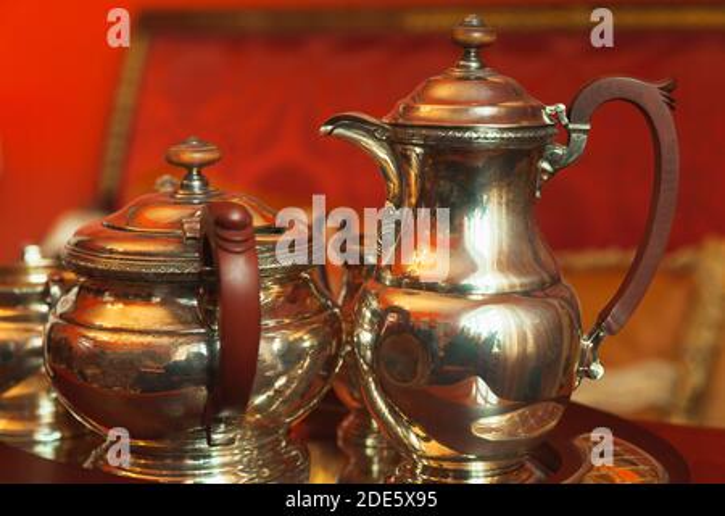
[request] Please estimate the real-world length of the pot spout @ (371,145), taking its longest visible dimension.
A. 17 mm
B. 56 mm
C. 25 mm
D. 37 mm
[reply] B
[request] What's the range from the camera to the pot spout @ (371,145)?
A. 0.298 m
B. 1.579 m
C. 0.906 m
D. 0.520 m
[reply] C
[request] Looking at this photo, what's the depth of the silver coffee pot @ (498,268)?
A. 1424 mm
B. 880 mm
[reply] B
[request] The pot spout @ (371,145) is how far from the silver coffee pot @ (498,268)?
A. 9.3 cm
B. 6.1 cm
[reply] A
